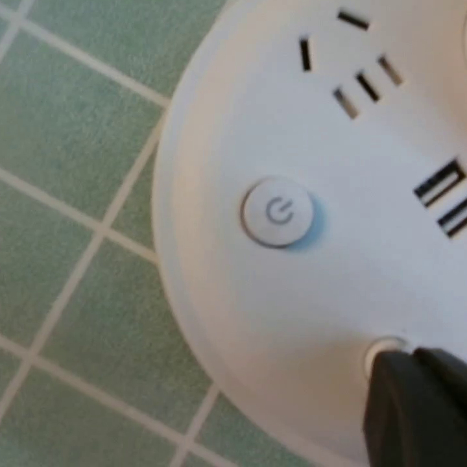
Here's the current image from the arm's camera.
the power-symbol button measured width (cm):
1.4
